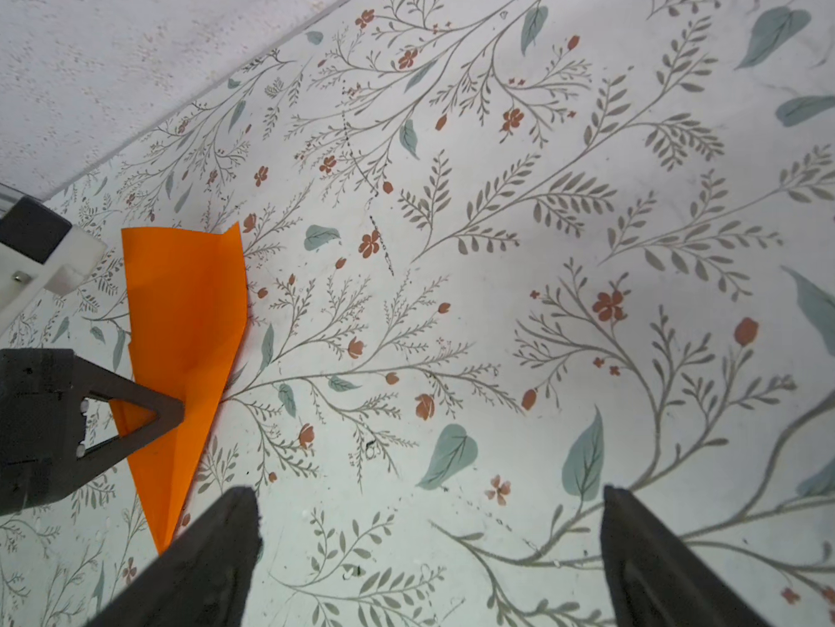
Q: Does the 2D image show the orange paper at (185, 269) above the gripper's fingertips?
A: yes
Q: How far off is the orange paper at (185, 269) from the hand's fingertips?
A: 270 millimeters
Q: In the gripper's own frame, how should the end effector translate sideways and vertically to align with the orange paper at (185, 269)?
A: left: 170 millimeters and down: 43 millimeters
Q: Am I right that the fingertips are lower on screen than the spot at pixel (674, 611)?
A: no
